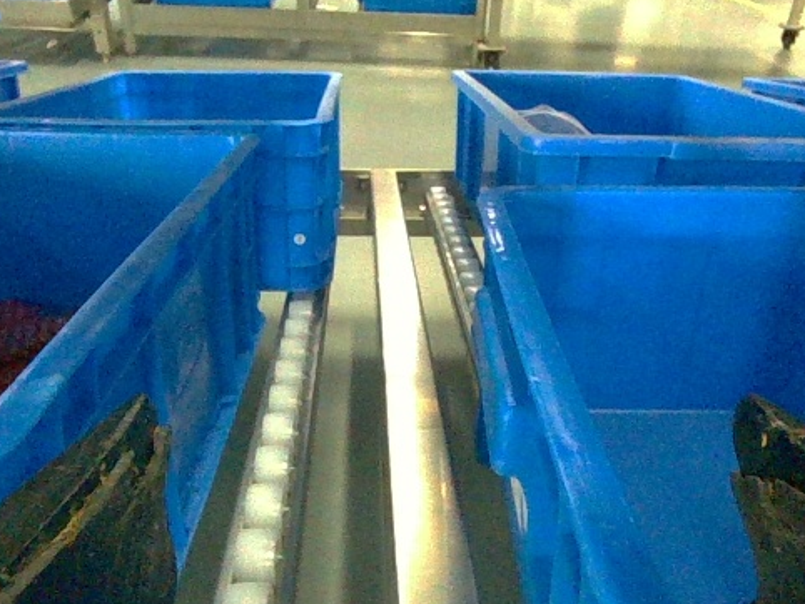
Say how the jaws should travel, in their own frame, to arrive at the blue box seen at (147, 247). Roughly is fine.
Left by 11 centimeters; down by 7 centimeters; forward by 19 centimeters.

